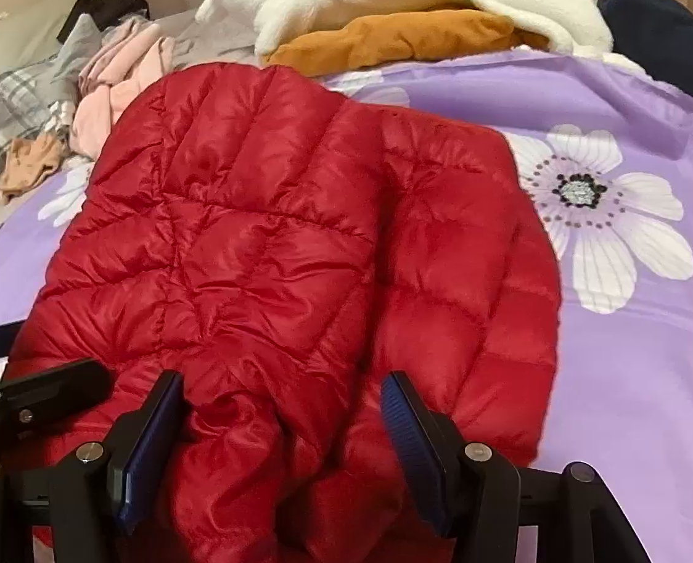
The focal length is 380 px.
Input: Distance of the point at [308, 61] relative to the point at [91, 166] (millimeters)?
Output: 384 millimetres.
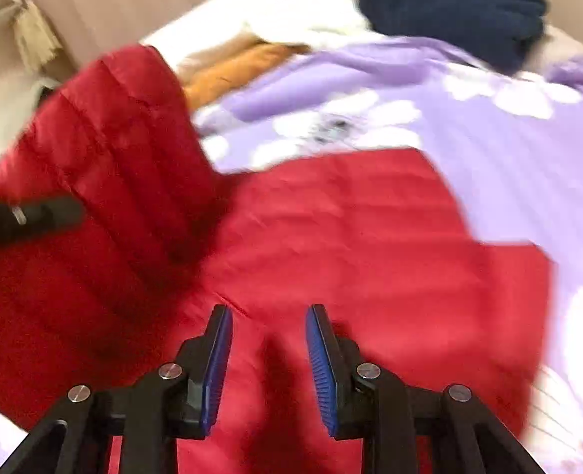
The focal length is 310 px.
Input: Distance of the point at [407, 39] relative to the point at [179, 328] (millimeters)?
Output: 474 millimetres.
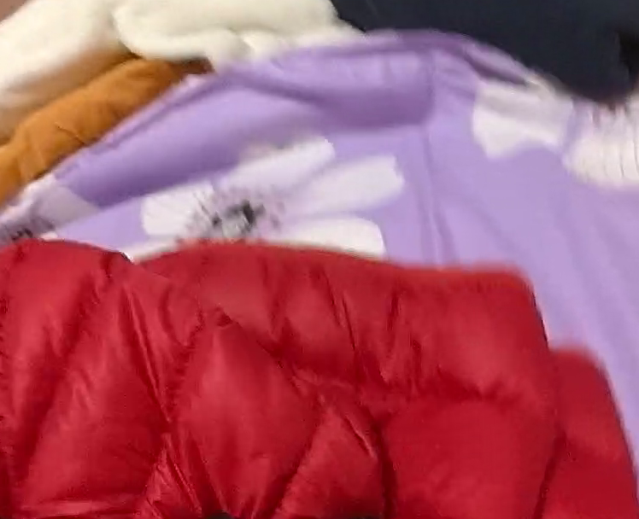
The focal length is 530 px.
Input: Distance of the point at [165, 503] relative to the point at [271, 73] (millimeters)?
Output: 362 millimetres.
